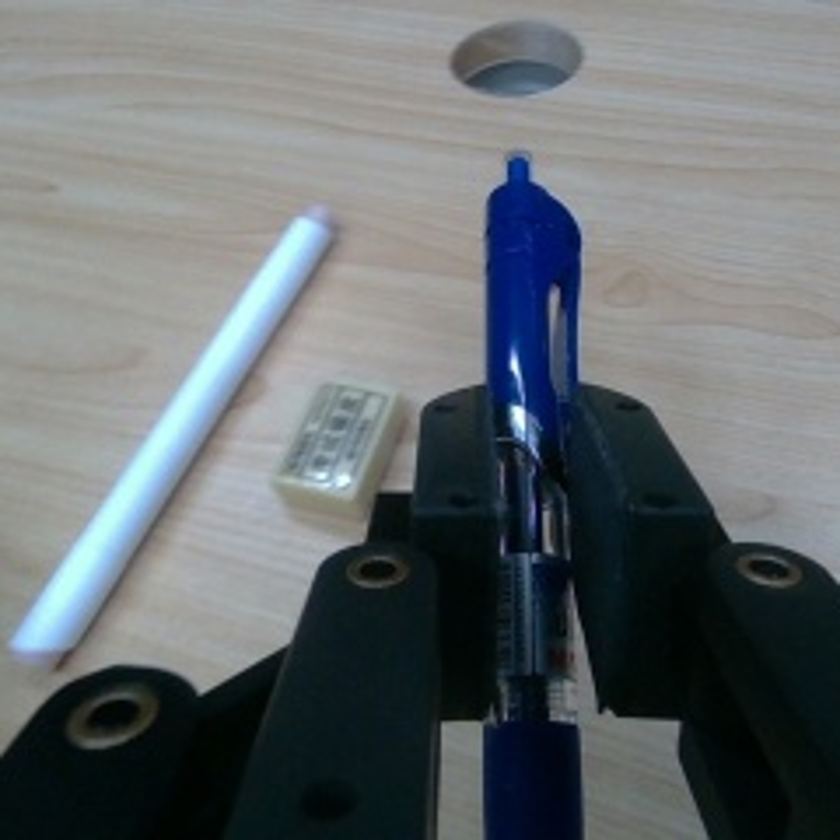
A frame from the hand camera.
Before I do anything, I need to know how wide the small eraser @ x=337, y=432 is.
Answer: 24 millimeters.
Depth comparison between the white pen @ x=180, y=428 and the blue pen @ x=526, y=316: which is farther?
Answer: The white pen.
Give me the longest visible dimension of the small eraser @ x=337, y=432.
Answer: 34 millimeters.
